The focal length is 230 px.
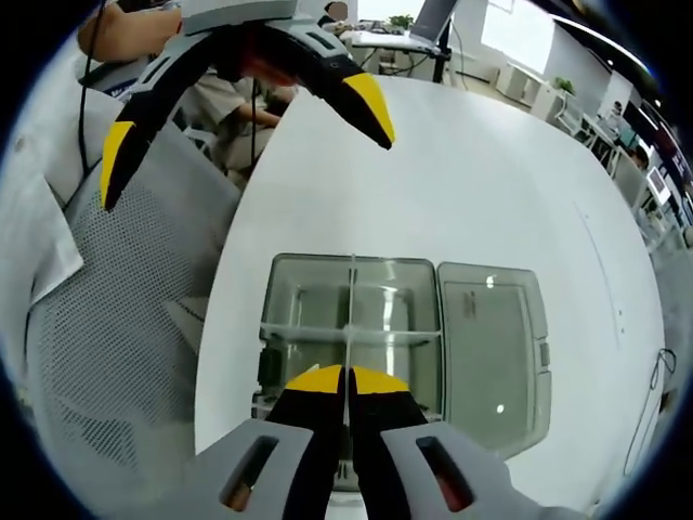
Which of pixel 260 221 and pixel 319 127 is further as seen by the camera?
pixel 319 127

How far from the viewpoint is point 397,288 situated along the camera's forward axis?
0.624 ft

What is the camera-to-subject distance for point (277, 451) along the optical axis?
0.044 metres

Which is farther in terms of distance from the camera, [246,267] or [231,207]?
[231,207]

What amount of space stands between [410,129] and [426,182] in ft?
0.454

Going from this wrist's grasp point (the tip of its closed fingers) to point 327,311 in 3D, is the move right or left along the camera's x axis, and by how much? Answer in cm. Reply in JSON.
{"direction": "left", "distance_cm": 2.0}

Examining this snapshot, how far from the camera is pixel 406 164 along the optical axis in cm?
27.6

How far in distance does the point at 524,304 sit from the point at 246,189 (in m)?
0.331

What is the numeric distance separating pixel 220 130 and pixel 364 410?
935 millimetres

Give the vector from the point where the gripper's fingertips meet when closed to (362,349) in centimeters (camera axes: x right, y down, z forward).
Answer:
(0.8, 0.5, 4.6)

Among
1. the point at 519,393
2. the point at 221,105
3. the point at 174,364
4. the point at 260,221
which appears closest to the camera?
the point at 519,393

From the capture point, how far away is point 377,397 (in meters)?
0.079

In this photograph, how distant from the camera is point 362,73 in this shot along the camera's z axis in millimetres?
99

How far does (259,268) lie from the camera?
20.7 centimetres

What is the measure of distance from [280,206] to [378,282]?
0.458ft

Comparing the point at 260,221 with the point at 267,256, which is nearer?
the point at 267,256

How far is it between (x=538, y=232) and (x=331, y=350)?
0.978 feet

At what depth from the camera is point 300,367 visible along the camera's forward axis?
0.539ft

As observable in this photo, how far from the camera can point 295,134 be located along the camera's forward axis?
0.315 meters

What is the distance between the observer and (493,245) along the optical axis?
0.713ft

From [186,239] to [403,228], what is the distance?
0.225 metres

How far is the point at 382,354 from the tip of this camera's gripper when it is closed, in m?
0.050

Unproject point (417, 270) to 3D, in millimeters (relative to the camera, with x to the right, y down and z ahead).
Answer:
(50, 4, 159)

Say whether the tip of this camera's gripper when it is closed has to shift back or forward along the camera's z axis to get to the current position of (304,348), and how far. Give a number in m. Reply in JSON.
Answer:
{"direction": "forward", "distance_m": 0.046}

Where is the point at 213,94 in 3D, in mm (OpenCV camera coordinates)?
(-454, -578, 517)

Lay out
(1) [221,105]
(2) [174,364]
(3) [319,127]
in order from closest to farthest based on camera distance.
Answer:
1. (2) [174,364]
2. (3) [319,127]
3. (1) [221,105]

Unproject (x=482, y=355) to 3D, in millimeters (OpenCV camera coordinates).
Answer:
(102, 69, 142)
